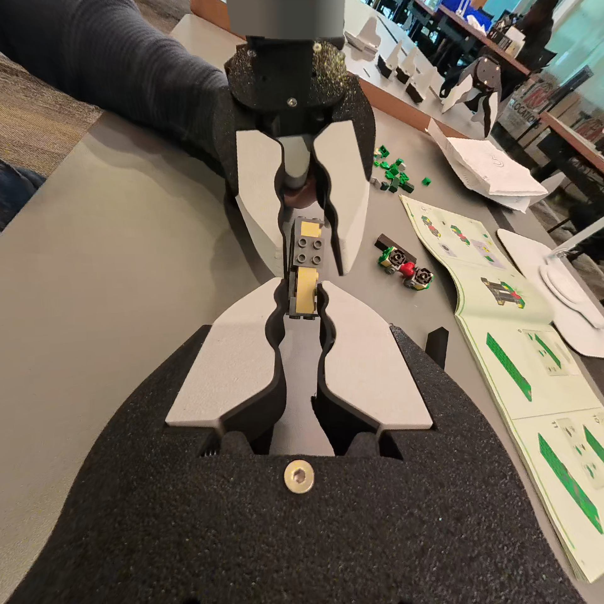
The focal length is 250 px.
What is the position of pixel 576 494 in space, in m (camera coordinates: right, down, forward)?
(0.219, 0.153, 0.202)

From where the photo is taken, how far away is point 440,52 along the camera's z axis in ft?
9.432

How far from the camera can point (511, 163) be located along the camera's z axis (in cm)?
49.4

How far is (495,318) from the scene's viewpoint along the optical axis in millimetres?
288

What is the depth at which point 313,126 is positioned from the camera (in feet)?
0.530

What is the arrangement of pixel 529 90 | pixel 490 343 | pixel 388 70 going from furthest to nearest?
pixel 529 90 > pixel 388 70 > pixel 490 343

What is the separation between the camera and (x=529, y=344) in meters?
0.286

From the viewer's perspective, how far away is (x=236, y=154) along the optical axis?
0.149m

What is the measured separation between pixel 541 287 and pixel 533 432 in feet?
0.849

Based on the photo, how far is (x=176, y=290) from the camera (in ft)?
0.541

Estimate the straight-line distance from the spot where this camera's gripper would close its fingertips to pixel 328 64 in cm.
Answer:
13.6

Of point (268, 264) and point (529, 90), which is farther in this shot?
point (529, 90)

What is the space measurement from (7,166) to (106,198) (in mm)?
121

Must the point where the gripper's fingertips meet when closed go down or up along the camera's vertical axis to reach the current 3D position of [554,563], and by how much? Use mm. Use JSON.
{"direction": "down", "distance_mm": 54}

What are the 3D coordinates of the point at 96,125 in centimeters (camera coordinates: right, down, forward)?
(-17.0, -14.6, 20.9)

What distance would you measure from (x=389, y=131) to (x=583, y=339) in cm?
45.6

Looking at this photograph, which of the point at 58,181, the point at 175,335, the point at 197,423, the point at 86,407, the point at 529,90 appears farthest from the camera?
the point at 529,90

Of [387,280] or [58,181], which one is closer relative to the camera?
[58,181]

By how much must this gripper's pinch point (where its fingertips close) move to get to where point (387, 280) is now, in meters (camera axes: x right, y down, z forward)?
(0.085, -0.012, 0.110)

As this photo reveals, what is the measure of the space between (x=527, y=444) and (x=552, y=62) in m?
6.101

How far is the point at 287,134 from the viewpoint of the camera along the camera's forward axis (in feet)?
0.552

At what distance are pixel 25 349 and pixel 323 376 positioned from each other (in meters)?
0.146

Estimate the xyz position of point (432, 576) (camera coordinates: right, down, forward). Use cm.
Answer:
(2.0, 4.2, 3.8)

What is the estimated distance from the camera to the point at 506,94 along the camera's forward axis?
249.1 centimetres

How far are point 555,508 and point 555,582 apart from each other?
0.233 m

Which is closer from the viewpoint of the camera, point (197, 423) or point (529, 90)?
point (197, 423)

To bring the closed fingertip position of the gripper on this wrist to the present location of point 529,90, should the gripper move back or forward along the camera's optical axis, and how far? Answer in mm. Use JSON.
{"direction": "forward", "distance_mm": 3797}
